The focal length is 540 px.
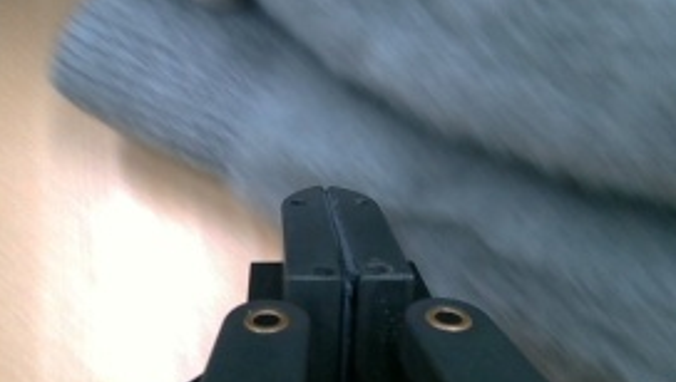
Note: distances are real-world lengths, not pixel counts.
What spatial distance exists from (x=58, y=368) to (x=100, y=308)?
0.017 metres

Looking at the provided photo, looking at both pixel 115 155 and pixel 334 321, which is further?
pixel 115 155

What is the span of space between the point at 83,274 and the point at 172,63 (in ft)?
0.203

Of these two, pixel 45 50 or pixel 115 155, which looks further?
pixel 45 50

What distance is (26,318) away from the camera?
0.133 m

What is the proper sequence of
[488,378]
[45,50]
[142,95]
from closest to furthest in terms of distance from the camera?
[488,378], [142,95], [45,50]

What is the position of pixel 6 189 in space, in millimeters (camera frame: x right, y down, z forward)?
(-101, 0, 154)

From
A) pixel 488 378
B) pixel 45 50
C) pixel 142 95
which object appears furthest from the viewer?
pixel 45 50

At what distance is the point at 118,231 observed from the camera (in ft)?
0.477

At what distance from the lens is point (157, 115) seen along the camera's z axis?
14.4 cm

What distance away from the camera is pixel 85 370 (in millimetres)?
125

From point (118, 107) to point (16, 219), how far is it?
1.79 inches

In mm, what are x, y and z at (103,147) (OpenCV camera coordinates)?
(-73, -14, 162)

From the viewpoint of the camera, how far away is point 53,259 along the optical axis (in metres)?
0.141

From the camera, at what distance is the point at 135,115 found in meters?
0.145

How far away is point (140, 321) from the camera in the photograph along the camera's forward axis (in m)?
0.131

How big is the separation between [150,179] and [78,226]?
0.024 meters

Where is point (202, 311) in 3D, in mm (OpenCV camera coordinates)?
(-34, 30, 133)

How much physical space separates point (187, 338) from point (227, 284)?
0.054ft

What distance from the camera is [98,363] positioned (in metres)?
0.126

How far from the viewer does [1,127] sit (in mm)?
167

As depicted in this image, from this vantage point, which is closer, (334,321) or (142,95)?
(334,321)
